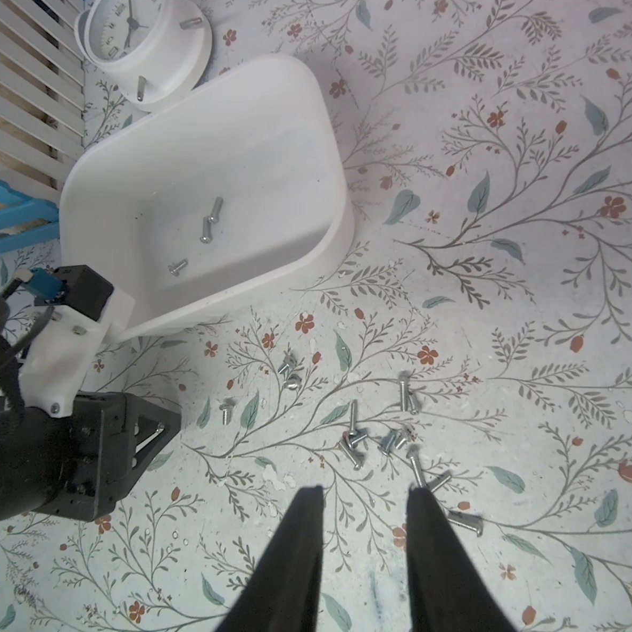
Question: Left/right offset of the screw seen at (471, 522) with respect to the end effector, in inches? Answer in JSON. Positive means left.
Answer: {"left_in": -3}

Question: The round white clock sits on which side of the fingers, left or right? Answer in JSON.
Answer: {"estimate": "left"}

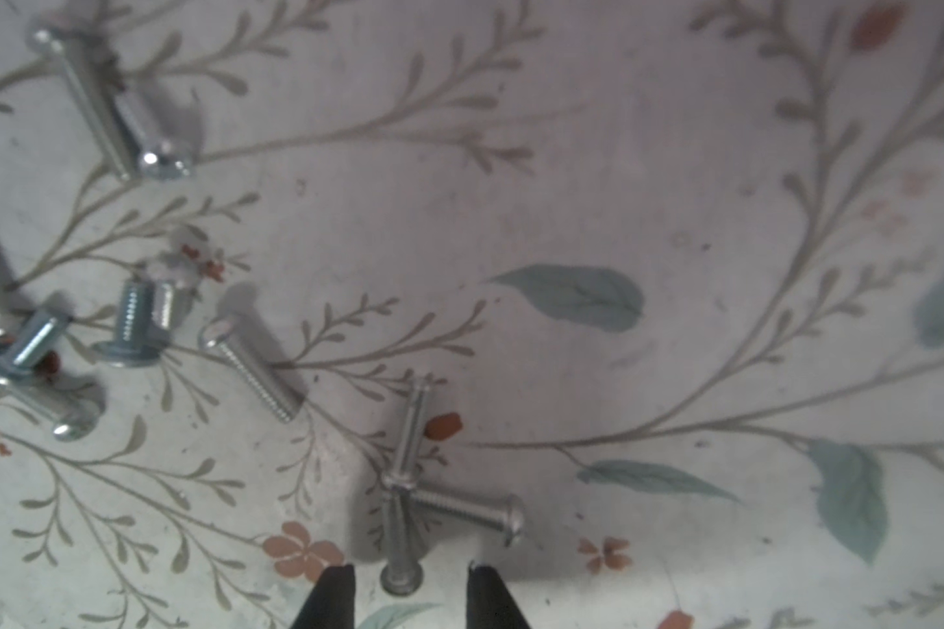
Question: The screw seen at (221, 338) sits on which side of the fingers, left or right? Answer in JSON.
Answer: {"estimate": "left"}

